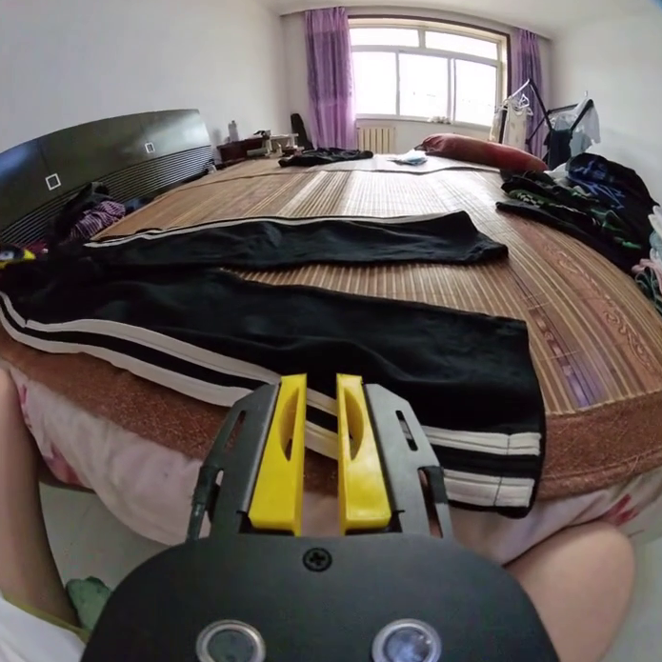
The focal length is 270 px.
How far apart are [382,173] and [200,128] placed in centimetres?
205.1

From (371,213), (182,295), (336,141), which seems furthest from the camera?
(336,141)

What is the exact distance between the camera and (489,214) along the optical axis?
20.68 inches

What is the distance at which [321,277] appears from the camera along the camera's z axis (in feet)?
1.185

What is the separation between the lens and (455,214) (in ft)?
1.458

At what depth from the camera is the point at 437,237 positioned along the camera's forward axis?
17.03 inches

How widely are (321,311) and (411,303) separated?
0.321 feet

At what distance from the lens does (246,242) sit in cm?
45.7

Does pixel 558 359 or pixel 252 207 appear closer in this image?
pixel 558 359

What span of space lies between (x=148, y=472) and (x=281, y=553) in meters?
0.226

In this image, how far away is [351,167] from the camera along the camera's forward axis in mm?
1135

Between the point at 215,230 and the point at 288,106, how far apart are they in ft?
15.229

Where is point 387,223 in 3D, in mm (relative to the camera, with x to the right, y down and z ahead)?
(106, -201, 478)

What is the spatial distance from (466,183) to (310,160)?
919mm

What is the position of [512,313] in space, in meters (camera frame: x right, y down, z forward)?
(0.214, -0.022, 0.278)

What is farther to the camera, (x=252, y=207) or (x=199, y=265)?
(x=252, y=207)

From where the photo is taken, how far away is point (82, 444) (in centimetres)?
20.2

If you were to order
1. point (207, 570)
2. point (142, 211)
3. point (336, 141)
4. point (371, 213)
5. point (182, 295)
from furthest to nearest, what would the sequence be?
point (336, 141) → point (142, 211) → point (371, 213) → point (182, 295) → point (207, 570)

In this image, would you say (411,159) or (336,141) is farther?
(336,141)

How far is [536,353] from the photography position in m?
0.225

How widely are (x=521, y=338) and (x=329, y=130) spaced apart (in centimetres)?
486.3

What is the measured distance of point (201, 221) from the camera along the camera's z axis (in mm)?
651

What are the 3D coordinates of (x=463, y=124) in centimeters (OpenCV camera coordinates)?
(221.9, -341.9, 342.6)
